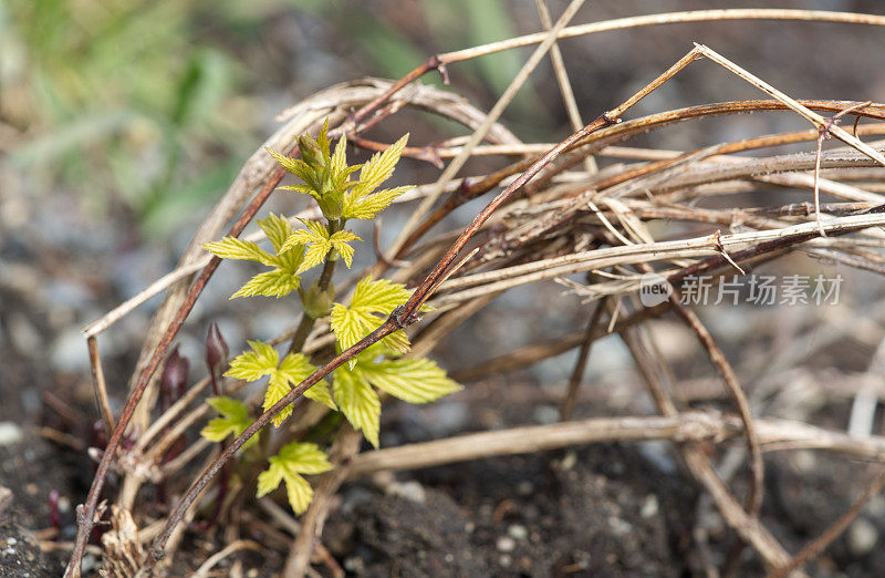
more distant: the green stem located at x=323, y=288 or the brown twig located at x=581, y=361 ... the brown twig
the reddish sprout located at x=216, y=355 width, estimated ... 0.008 m
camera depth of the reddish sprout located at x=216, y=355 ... 0.421 m
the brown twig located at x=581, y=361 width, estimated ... 0.004 m
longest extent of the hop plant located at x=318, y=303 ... 0.131 m
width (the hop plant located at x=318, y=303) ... 0.081 m
